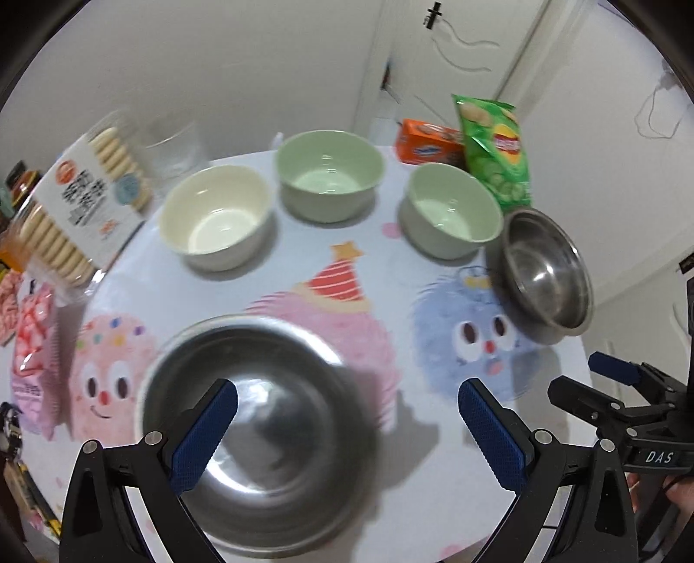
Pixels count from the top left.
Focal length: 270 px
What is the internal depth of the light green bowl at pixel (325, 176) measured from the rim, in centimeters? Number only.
5.9
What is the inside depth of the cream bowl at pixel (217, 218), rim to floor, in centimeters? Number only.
5.7
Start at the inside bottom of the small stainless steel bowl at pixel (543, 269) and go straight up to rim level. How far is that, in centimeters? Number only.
5.3
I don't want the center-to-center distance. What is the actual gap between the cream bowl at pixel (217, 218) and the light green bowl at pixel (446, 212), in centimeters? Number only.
13.1
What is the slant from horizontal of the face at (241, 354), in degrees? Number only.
61
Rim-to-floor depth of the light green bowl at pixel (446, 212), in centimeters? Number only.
5.9
